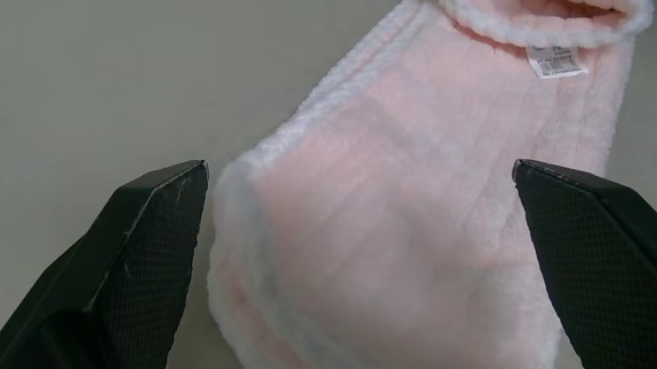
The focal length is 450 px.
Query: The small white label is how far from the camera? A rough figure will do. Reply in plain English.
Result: The camera is separated from the small white label by 22cm.
